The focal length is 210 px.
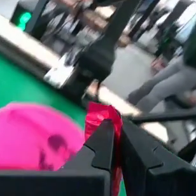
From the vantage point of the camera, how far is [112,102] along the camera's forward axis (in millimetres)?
653

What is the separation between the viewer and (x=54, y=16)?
7.384 ft

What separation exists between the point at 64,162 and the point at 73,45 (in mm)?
2339

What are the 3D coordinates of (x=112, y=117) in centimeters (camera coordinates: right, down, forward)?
(0.7, 1.0, 10.5)

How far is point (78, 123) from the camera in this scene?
49.2cm

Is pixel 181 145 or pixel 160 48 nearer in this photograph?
pixel 181 145

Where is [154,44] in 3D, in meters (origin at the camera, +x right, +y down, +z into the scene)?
(0.471, -0.439, 1.692)

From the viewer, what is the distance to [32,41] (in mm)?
659

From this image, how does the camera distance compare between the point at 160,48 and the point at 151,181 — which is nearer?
the point at 151,181

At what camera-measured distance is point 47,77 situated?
1.741ft

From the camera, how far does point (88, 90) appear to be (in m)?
0.565

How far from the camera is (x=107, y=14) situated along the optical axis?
1687 millimetres

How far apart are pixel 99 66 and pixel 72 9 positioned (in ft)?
3.732

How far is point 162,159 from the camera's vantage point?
65 mm

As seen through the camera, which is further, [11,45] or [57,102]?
[11,45]

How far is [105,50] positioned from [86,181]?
457 mm

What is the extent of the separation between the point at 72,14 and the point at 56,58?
36.72 inches
